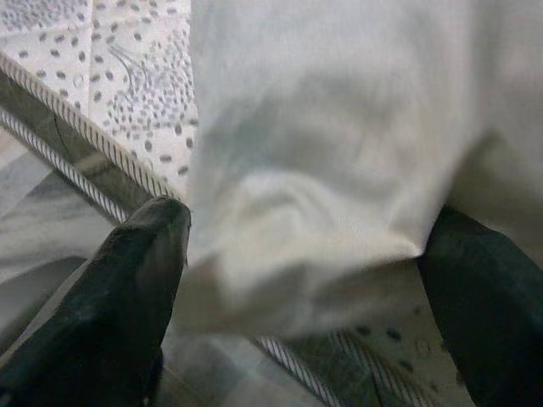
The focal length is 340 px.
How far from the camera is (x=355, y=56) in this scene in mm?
87

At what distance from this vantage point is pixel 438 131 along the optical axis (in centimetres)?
7.8

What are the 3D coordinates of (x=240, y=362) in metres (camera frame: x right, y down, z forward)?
(-0.056, 0.274, 0.577)

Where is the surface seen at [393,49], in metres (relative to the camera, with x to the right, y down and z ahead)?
(0.028, -0.036, 0.082)

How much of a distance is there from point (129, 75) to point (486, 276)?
27.8 cm

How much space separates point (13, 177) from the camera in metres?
0.739

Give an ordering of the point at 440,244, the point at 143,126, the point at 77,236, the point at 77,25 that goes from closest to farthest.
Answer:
the point at 440,244
the point at 143,126
the point at 77,25
the point at 77,236

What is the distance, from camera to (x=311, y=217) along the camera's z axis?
95 millimetres

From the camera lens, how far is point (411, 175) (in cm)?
8.1

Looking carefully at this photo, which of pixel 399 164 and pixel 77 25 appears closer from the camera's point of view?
pixel 399 164

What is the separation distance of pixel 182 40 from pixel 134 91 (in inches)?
2.33

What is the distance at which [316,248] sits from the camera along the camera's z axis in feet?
0.292

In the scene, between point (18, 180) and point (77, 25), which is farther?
point (18, 180)

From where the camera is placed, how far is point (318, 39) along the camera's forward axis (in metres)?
0.093

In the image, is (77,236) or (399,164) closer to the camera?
(399,164)

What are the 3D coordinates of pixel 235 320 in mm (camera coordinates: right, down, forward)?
(-12, 39, 112)

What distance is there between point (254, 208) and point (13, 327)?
24.8 cm

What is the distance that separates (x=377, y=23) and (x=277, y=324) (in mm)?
90

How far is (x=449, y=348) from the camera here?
0.080 metres

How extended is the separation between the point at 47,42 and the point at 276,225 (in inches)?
11.71

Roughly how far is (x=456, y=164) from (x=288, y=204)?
0.045m

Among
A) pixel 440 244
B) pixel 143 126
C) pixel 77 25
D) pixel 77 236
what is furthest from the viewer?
pixel 77 236

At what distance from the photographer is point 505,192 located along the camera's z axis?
0.080 metres
